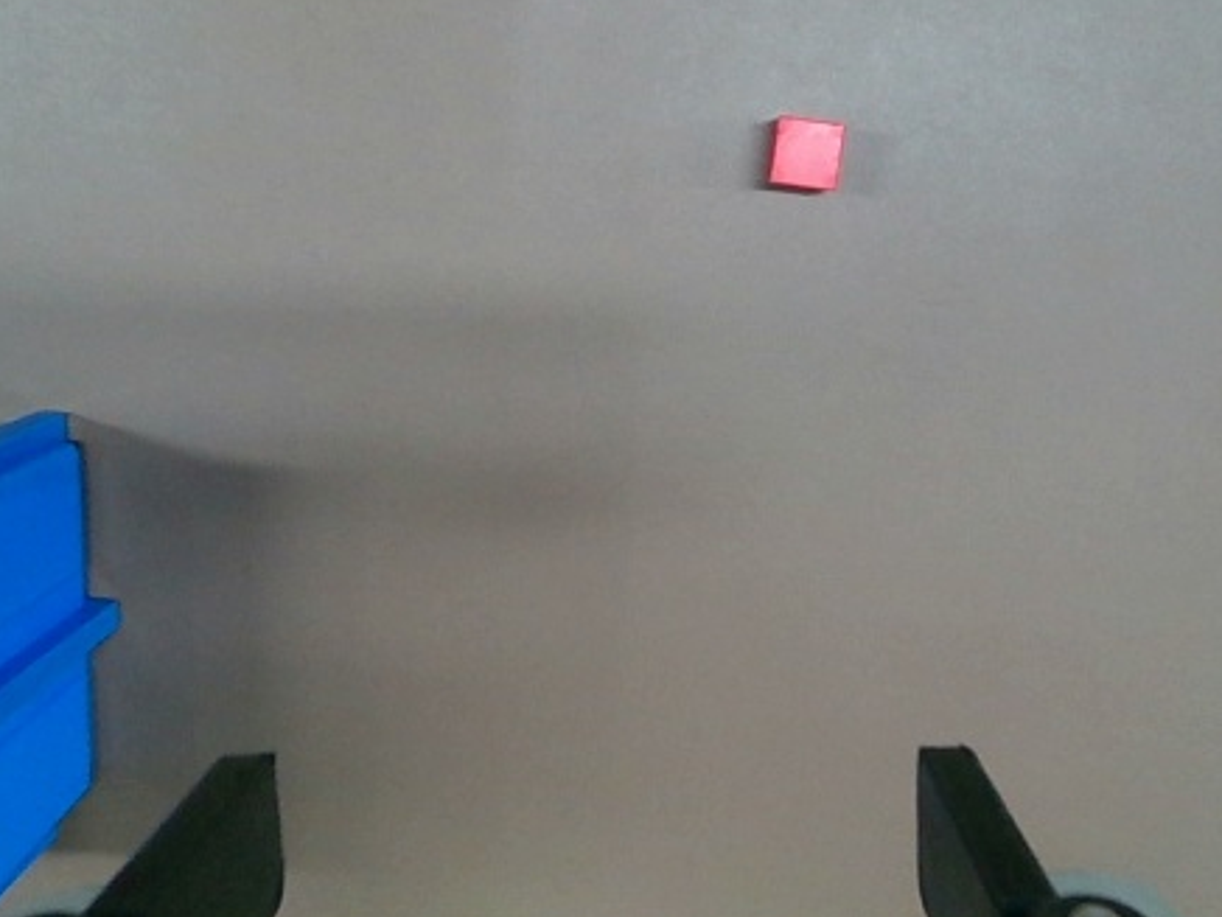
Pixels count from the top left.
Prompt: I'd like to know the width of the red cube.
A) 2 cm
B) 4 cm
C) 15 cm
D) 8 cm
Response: B

